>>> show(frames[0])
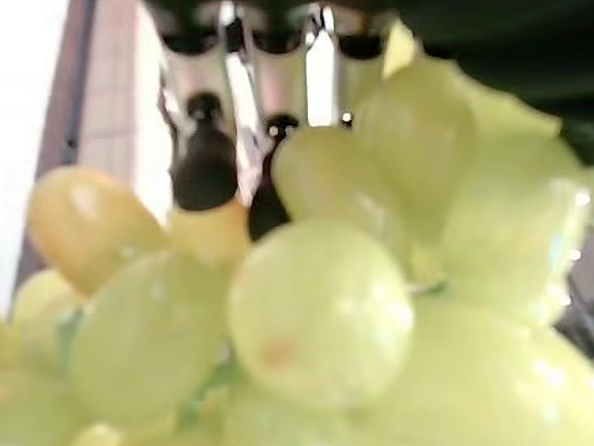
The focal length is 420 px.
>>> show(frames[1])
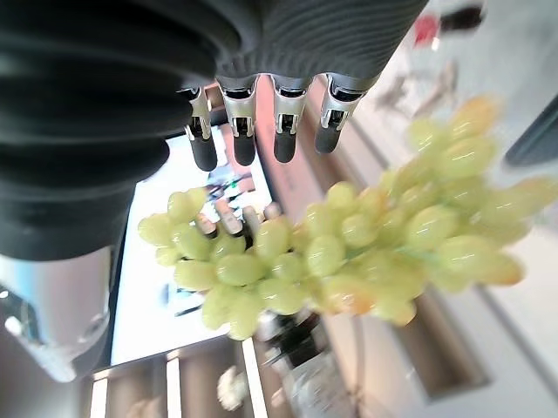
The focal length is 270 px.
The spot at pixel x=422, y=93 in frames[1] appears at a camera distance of 68.8 cm.
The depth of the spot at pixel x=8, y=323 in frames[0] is 8.4 cm.
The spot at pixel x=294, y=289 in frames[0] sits 6.1 cm from the camera.
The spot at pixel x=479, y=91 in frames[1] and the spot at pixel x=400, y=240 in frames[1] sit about 63.3 cm from each other.
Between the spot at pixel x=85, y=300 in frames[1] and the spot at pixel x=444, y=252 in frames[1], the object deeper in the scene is the spot at pixel x=444, y=252 in frames[1].
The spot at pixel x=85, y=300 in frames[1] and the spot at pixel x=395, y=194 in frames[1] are 18.8 cm apart.
